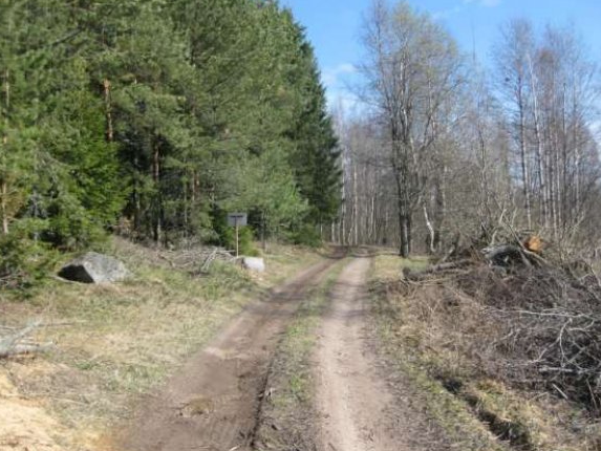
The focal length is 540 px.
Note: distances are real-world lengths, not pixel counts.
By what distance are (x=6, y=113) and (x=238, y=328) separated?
20.7 ft

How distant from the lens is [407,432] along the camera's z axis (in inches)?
242

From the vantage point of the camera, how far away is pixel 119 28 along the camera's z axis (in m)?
11.7

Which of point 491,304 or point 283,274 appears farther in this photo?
point 283,274

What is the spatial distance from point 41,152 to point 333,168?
3219 cm

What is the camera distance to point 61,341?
931cm

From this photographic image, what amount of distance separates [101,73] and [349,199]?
47.4m

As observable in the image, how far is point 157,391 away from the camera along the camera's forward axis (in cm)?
769

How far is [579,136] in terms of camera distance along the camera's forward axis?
34616mm

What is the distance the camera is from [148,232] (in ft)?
77.2

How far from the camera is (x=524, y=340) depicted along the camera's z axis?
9.10m

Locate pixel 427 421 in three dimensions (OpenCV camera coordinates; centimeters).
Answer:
(152, 234, 646)

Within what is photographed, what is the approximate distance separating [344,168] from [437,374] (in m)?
49.6

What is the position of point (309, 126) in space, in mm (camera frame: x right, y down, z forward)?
(688, -7187, 39244)

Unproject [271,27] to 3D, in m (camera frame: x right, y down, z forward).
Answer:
(-1.27, -8.54, 23.40)

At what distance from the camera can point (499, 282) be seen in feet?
43.3

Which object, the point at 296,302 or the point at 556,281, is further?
the point at 296,302

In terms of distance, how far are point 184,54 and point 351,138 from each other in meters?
44.6

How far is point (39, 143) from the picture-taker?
1138 cm

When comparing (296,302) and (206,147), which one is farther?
(206,147)

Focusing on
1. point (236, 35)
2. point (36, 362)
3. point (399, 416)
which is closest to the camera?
point (399, 416)

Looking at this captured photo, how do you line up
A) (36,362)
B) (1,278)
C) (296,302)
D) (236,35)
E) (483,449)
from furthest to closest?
(236,35) > (296,302) > (1,278) > (36,362) > (483,449)

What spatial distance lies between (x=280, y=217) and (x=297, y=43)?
13.6 metres
